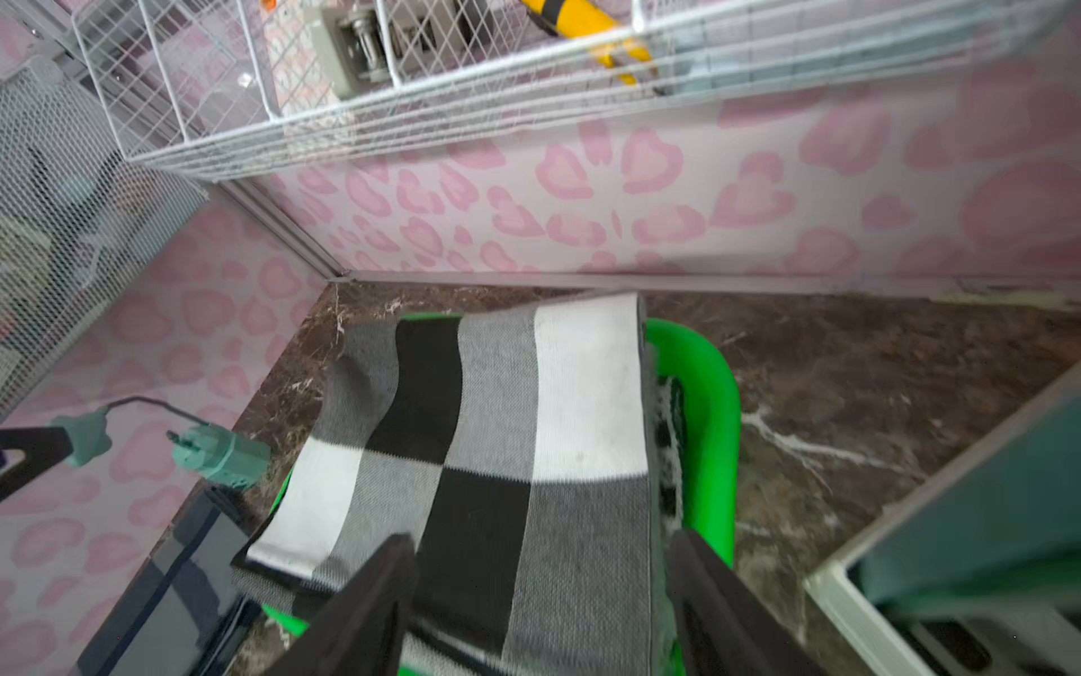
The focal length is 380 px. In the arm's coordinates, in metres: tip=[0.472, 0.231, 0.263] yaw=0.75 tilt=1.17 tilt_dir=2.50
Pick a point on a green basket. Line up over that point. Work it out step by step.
Green basket: pixel (688, 357)
Going straight down, the gripper lands at: (640, 611)
Gap right in the picture ≈ 0.056 m
Gap up in the picture ≈ 0.143 m
Picture right, in the arm's axes = (cos(yaw), sin(yaw)) = (cos(0.75), sin(0.75)) = (0.732, 0.682)
Picture up, in the arm's axes = (-sin(yaw), cos(yaw)) = (-0.682, 0.732)
Move = gap right × picture right + gap up × picture up = 0.056 × (0.732, 0.682) + 0.143 × (-0.682, 0.732) = (-0.057, 0.143) m
New position = tip + move = (0.472, 0.231) + (-0.057, 0.143) = (0.415, 0.374) m
Distance to move = √((-0.057)² + 0.143²) = 0.154 m
Lined up already (within 0.02 m)? 0.154 ≥ 0.02, so no
